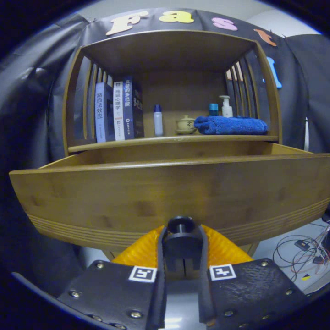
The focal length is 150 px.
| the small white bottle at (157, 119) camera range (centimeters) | 54.3 |
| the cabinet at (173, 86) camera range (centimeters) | 60.1 |
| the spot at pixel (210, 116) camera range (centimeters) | 38.2 |
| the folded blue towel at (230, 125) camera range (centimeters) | 33.2 |
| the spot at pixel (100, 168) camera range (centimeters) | 13.5 |
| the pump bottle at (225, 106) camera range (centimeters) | 53.8 |
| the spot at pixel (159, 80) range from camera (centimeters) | 59.2 |
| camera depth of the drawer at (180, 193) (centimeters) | 13.7 |
